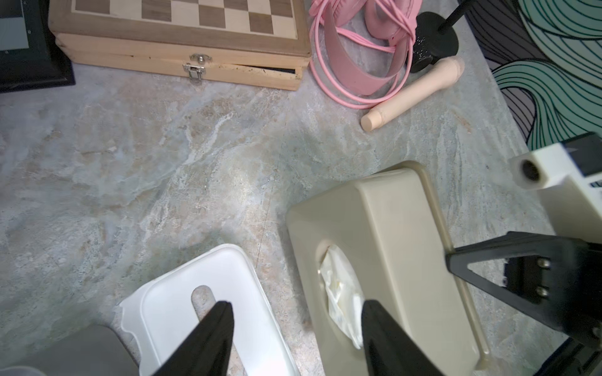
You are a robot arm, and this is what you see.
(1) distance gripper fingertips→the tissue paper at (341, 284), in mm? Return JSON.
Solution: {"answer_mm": 103}
